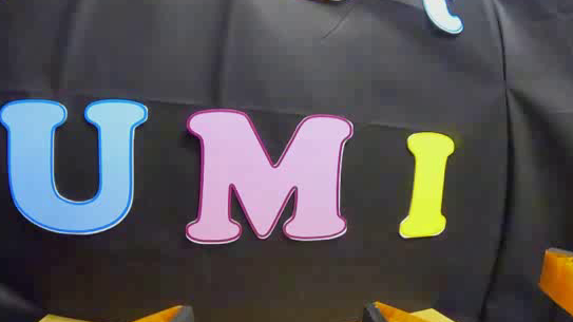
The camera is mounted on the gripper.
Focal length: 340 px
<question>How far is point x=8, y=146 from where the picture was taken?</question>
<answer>roughly 55.6 cm</answer>
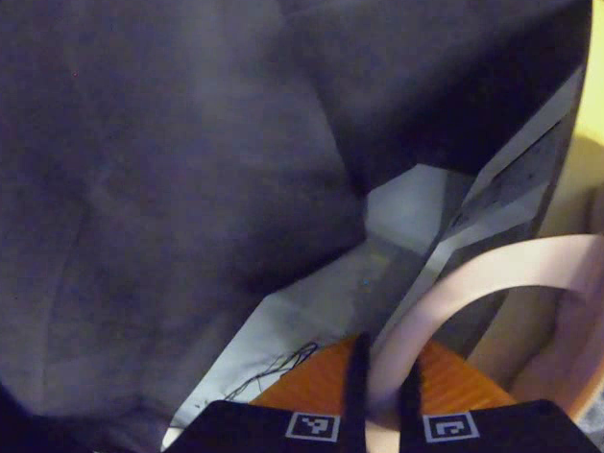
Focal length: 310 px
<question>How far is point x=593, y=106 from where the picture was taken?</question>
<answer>roughly 13.4 cm</answer>
